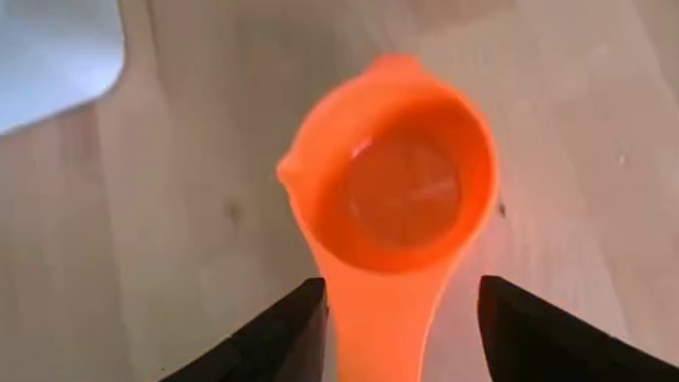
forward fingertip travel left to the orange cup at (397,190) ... 0.099 meters
